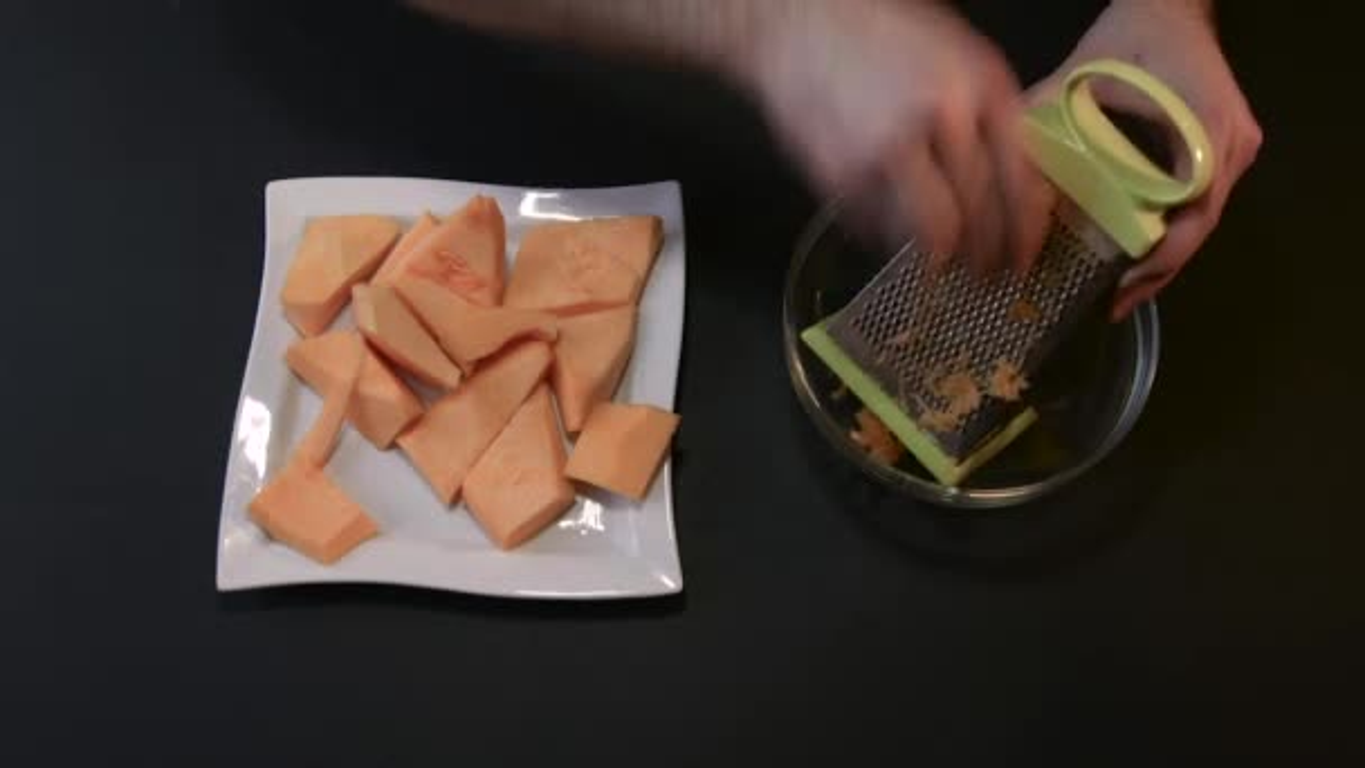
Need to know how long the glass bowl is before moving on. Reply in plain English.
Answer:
At its longest, the glass bowl measures roughly 8.1 inches.
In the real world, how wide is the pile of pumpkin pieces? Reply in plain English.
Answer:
To fit around the pile of pumpkin pieces, the fingers should spread 9.4 inches.
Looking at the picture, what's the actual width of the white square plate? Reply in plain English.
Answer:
The white square plate is roughly 9.8 inches across.
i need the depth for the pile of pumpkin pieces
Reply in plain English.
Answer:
The scene depth at the pile of pumpkin pieces is 38.8 inches.
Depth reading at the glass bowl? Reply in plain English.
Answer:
The glass bowl is at a depth of 38.4 inches.
